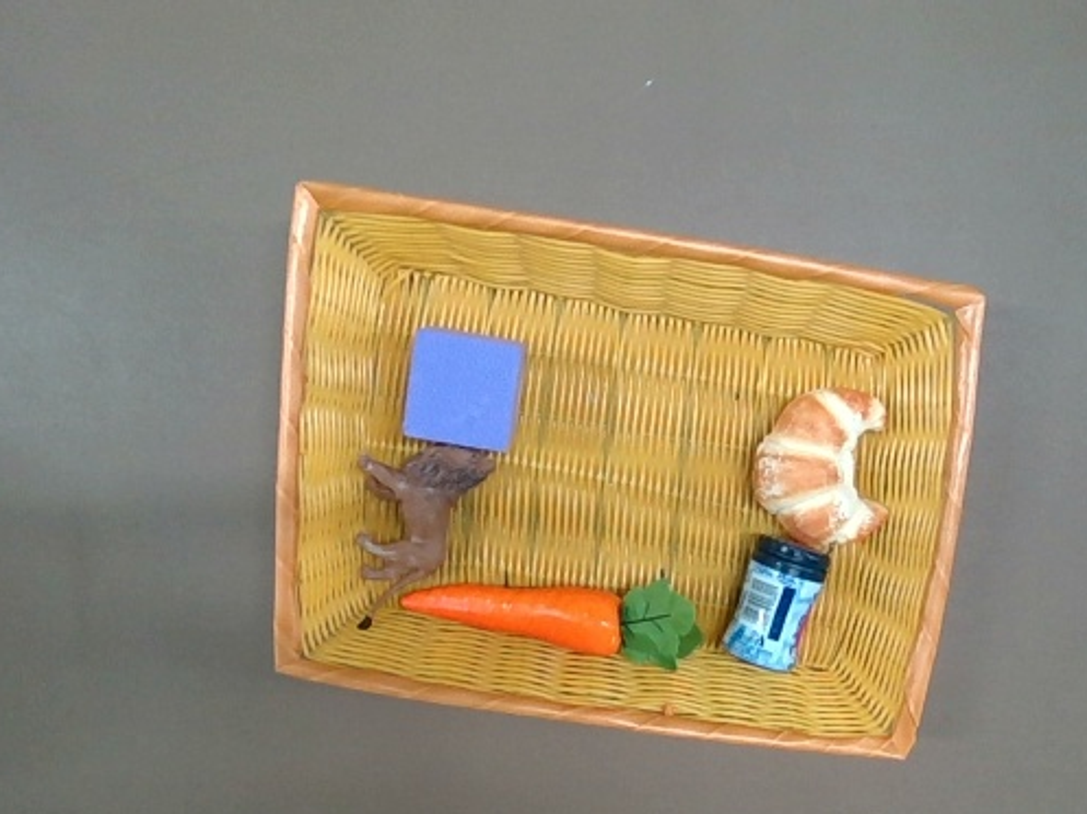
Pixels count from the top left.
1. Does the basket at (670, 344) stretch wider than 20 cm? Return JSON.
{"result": true}
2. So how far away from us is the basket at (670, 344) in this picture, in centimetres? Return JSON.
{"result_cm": 53.6}
